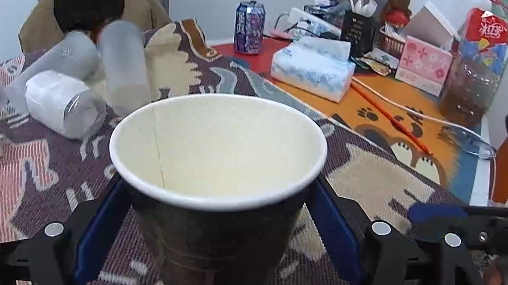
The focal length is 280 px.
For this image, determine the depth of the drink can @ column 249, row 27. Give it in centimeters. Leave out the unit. 57.9
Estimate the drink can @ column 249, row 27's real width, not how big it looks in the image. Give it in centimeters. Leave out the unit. 6.6
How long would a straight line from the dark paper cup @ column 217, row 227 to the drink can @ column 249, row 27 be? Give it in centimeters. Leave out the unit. 54.5
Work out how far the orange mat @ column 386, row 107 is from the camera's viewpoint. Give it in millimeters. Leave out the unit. 449
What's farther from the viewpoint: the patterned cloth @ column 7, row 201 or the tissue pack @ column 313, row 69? tissue pack
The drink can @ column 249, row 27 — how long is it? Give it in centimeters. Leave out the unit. 12.1
